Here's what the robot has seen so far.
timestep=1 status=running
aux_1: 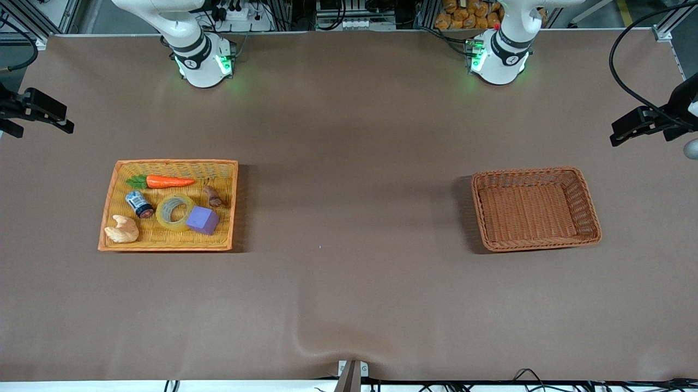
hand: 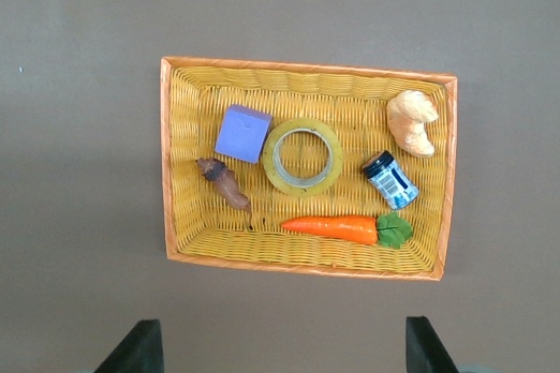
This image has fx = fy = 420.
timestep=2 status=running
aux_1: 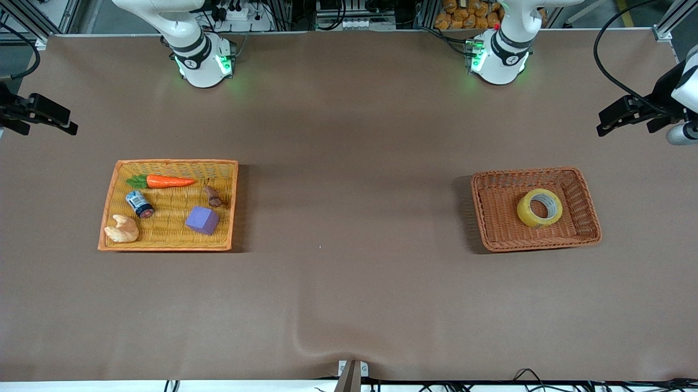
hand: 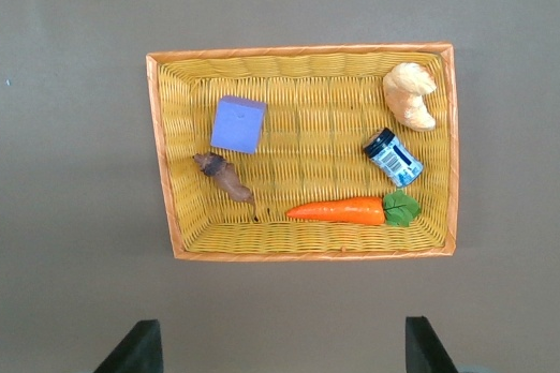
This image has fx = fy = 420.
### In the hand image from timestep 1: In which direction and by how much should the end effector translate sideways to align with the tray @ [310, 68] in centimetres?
right: 1.2

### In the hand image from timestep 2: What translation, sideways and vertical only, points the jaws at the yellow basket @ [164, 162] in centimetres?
left: 18.3, up: 2.9

